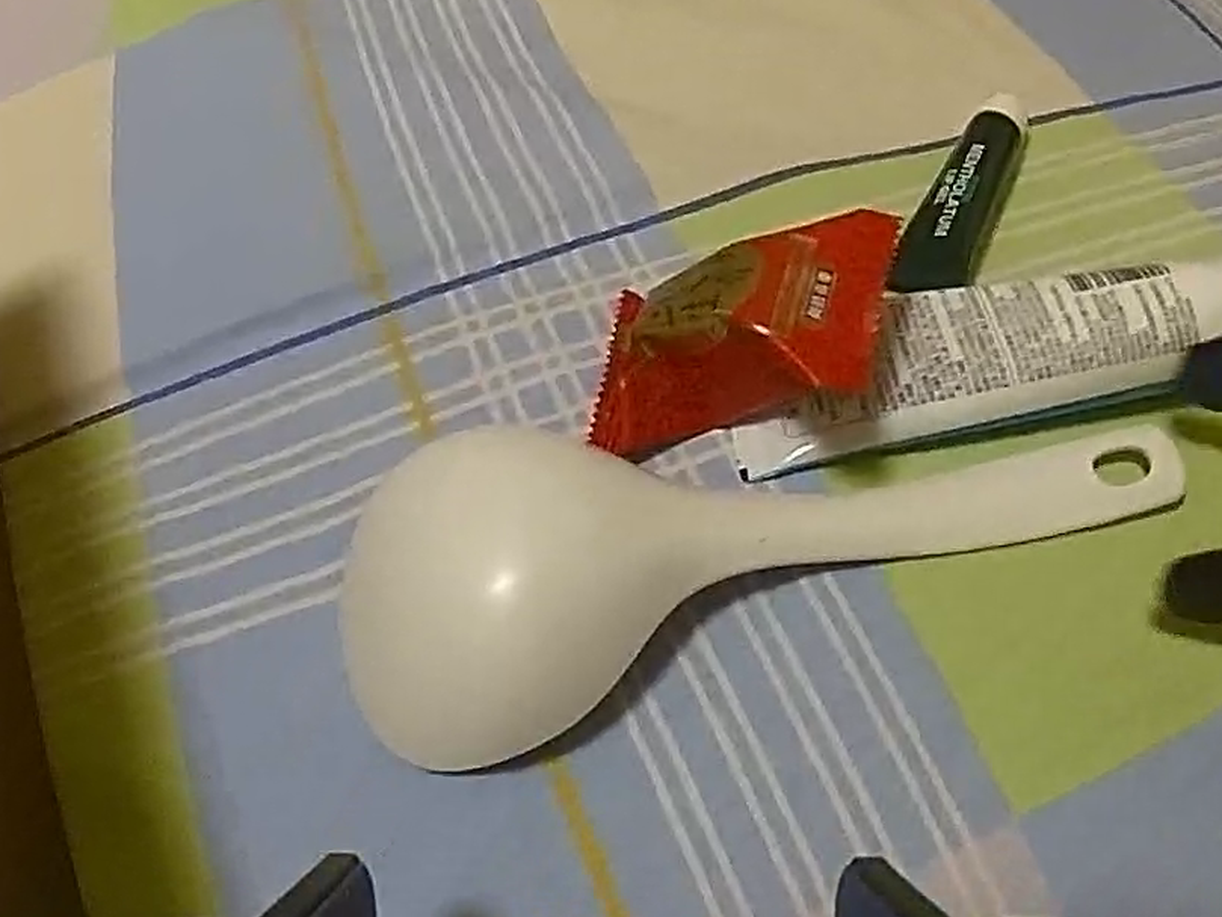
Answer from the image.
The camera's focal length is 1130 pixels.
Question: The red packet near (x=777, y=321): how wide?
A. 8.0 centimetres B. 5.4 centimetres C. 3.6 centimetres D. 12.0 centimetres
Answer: C.

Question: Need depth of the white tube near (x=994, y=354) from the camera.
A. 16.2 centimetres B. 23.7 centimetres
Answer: B.

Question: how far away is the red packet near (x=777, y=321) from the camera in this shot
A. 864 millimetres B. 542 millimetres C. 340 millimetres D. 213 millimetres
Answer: D.

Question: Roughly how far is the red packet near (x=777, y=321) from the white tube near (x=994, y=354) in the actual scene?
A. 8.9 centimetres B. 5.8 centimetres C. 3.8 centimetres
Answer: B.

